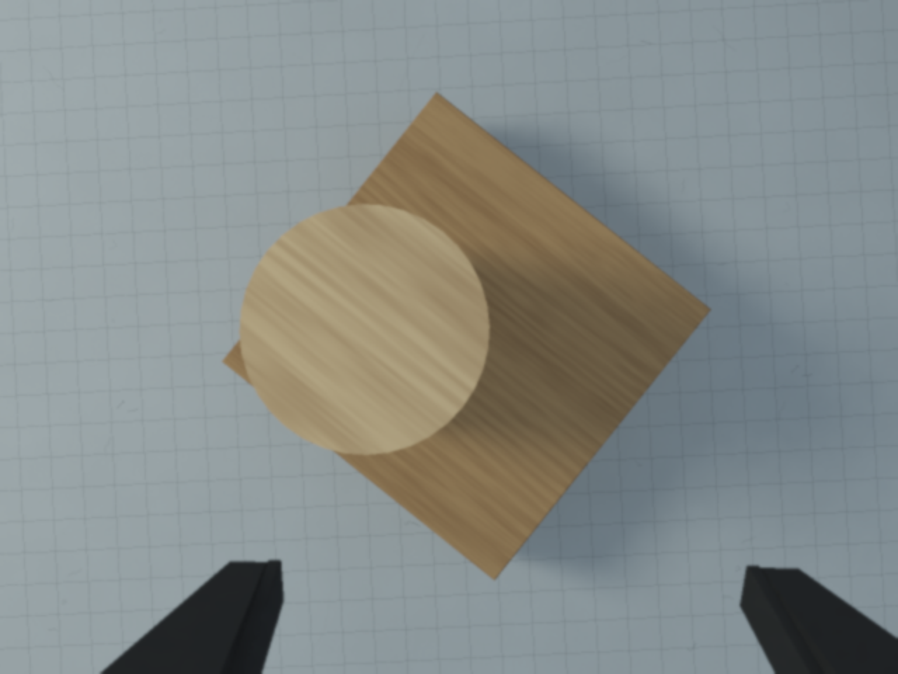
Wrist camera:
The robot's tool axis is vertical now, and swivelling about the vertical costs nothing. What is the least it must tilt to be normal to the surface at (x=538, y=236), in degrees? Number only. 0
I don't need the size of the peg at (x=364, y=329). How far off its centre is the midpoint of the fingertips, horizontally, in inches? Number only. 1.8
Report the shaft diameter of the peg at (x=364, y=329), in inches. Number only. 1.9
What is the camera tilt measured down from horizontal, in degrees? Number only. 89
